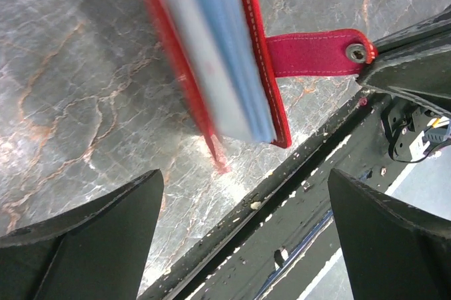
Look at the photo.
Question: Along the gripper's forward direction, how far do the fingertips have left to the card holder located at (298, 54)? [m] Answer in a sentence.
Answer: It's 0.027m.

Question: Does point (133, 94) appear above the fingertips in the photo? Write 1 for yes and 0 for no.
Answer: 1.

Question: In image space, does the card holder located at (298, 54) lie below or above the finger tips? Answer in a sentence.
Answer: The card holder located at (298, 54) appears above the finger tips in the image.

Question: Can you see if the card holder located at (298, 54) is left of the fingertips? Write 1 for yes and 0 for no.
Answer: 0

